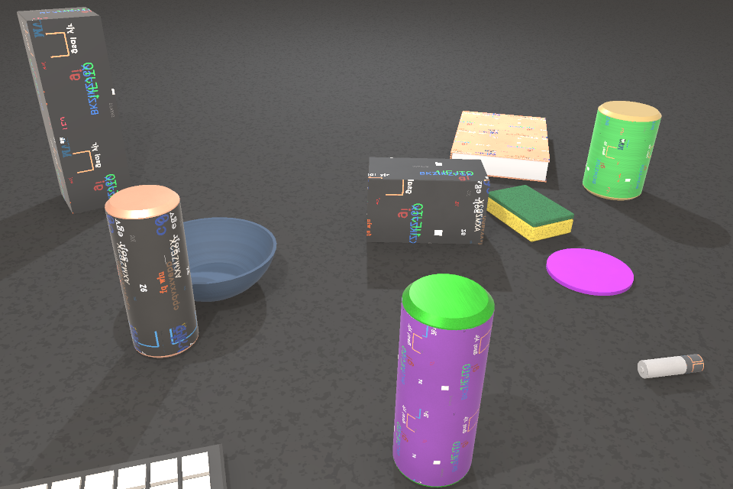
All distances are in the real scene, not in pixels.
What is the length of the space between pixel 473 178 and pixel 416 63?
2.781 feet

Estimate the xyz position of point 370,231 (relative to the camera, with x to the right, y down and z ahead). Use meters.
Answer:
(0.005, -0.014, 0.669)

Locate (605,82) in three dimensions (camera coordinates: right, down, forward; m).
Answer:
(0.505, -0.341, 1.297)

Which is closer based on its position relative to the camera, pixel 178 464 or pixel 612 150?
pixel 178 464

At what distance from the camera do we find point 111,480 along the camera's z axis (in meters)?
0.376

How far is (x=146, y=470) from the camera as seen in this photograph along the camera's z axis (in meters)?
0.387

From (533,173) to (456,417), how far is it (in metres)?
0.537

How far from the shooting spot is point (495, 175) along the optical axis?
2.771 ft

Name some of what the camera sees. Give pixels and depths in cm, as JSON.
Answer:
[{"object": "coaster", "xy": [589, 272], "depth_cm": 62.3}, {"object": "book", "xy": [504, 144], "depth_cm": 86.9}]

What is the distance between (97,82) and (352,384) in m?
0.449

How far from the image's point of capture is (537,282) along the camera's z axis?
61.3cm

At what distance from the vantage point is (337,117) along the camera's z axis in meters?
1.057

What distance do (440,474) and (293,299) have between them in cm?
24.3

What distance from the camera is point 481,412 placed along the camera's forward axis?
45.6 cm

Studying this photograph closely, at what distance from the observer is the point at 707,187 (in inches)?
32.56

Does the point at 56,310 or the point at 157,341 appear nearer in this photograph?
the point at 157,341

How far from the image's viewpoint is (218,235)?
63.1 centimetres

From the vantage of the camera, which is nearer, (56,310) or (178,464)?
(178,464)
